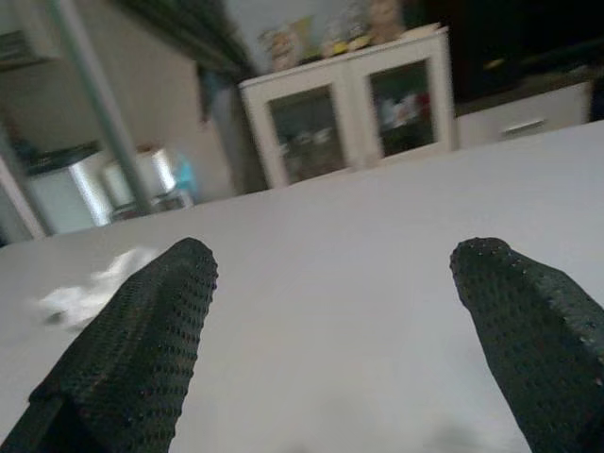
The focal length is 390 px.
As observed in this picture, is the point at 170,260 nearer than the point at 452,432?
Yes

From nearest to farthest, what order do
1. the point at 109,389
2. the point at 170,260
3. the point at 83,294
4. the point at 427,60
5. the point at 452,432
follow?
1. the point at 109,389
2. the point at 170,260
3. the point at 452,432
4. the point at 83,294
5. the point at 427,60

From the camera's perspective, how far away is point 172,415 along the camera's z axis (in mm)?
73

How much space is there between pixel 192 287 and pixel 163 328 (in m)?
0.017

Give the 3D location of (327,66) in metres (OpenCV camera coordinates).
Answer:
(0.056, -0.440, 1.057)

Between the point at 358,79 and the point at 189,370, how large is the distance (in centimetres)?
110.7

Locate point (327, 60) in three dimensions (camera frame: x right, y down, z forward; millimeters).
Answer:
(57, -457, 1061)

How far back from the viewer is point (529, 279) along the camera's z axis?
7.3 centimetres

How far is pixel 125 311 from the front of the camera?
0.218 feet

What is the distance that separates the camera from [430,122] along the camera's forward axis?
1.166 metres

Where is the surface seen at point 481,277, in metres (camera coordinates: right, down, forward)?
(0.041, 0.013, 0.090)

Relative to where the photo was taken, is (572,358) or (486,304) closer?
(572,358)

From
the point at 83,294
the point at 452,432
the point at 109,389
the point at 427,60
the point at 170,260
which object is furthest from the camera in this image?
the point at 427,60

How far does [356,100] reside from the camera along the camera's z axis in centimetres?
110.4

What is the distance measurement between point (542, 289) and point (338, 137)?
3.667 feet

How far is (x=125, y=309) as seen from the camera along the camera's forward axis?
67mm

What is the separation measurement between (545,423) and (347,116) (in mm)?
1112

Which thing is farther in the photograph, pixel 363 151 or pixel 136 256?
pixel 363 151

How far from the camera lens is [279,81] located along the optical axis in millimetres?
1049

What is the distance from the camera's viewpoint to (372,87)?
1106mm

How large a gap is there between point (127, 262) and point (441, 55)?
1013 millimetres

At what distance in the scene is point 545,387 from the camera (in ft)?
0.220
